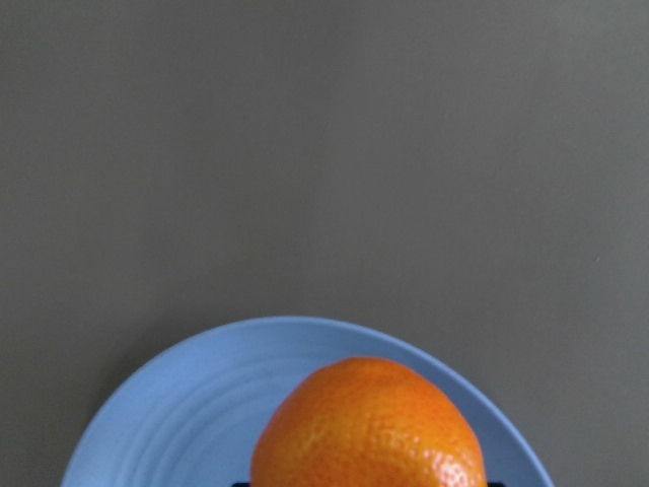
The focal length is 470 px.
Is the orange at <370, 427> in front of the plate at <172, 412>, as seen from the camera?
yes
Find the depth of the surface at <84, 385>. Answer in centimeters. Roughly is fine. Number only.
25
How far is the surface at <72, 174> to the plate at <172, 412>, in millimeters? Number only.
140
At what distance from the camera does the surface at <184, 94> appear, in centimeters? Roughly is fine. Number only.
25
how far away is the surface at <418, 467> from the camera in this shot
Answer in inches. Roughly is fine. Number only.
5
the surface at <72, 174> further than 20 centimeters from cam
yes
